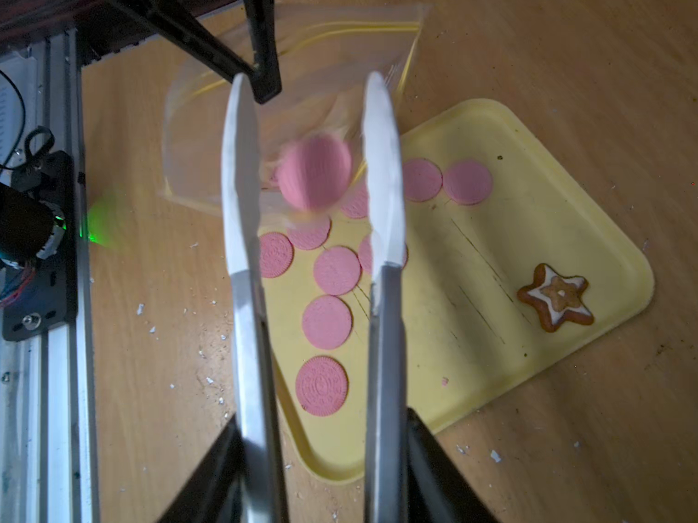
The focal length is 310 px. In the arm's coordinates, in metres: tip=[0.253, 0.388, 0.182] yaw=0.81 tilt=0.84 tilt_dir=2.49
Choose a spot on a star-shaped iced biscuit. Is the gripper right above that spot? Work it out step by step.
Star-shaped iced biscuit: at (556, 296)
Spot straight below the gripper: (342, 398)
Offset right in the image ≈ 0.167 m
Offset up in the image ≈ 0.071 m
Image right, in the arm's axes = (cos(yaw), sin(yaw)) = (cos(0.81), sin(0.81)) = (0.689, 0.724)
Image up, in the arm's axes = (-sin(yaw), cos(yaw)) = (-0.724, 0.689)
Move = offset right × image right + offset up × image up = 0.167 × (0.689, 0.724) + 0.071 × (-0.724, 0.689) = (0.064, 0.170) m
Goal = tip + move = (0.253, 0.388) + (0.064, 0.170) = (0.317, 0.558) m
Length of the move = √(0.064² + 0.170²) = 0.182 m
Lined up (within 0.02 m)? 0.182 ≥ 0.02, so no
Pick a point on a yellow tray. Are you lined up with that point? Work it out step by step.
Yellow tray: at (561, 206)
Spot straight below the gripper: (342, 398)
Offset right in the image ≈ 0.195 m
Offset up in the image ≈ 0.147 m
Image right, in the arm's axes = (cos(yaw), sin(yaw)) = (cos(0.81), sin(0.81)) = (0.689, 0.724)
Image up, in the arm's axes = (-sin(yaw), cos(yaw)) = (-0.724, 0.689)
Move = offset right × image right + offset up × image up = 0.195 × (0.689, 0.724) + 0.147 × (-0.724, 0.689) = (0.028, 0.242) m
Goal = tip + move = (0.253, 0.388) + (0.028, 0.242) = (0.281, 0.630) m
Length of the move = √(0.028² + 0.242²) = 0.244 m
Lined up (within 0.02 m)? 0.244 ≥ 0.02, so no
